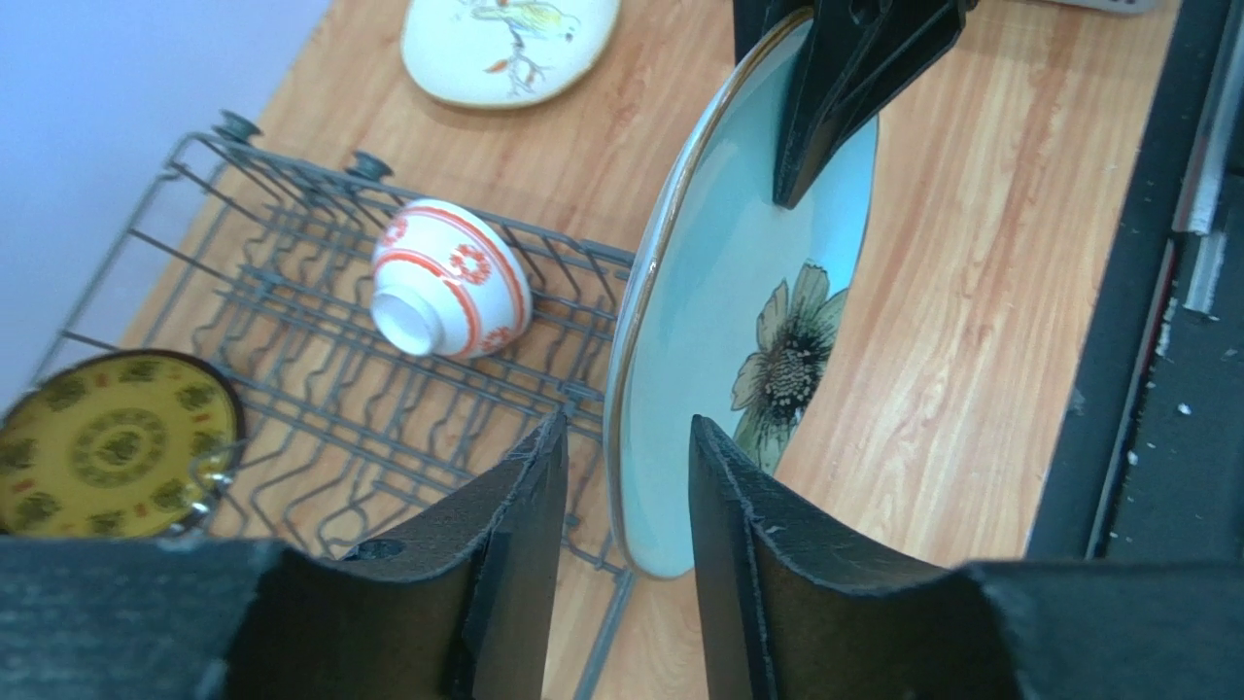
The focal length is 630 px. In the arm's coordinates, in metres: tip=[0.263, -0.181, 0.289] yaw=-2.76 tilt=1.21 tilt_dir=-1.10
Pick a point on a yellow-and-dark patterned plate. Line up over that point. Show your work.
Yellow-and-dark patterned plate: pixel (131, 421)
Where the gripper would land: (642, 449)
Offset right in the image ≈ -0.388 m
Offset up in the image ≈ 0.060 m
Image right, in the arm's axes = (cos(yaw), sin(yaw)) = (cos(-2.76), sin(-2.76)) = (-0.928, -0.372)
Image up, in the arm's axes = (-sin(yaw), cos(yaw)) = (0.372, -0.928)
Move = offset right * image right + offset up * image up = -0.388 * (-0.928, -0.372) + 0.060 * (0.372, -0.928) = (0.382, 0.089) m
Goal = tip + move = (0.263, -0.181) + (0.382, 0.089) = (0.645, -0.092) m
Length of the move = sqrt(0.382^2 + 0.089^2) = 0.392 m
Already lined up (within 0.02 m)? 0.392 >= 0.02, so no
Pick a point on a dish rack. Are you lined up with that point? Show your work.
Dish rack: pixel (377, 424)
Where the gripper would land: (642, 449)
Offset right in the image ≈ -0.253 m
Offset up in the image ≈ 0.071 m
Image right, in the arm's axes = (cos(yaw), sin(yaw)) = (cos(-2.76), sin(-2.76)) = (-0.928, -0.372)
Image up, in the arm's axes = (-sin(yaw), cos(yaw)) = (0.372, -0.928)
Move = offset right * image right + offset up * image up = -0.253 * (-0.928, -0.372) + 0.071 * (0.372, -0.928) = (0.261, 0.028) m
Goal = tip + move = (0.263, -0.181) + (0.261, 0.028) = (0.524, -0.153) m
Length of the move = sqrt(0.261^2 + 0.028^2) = 0.262 m
Lined up (within 0.02 m)? 0.262 >= 0.02, so no
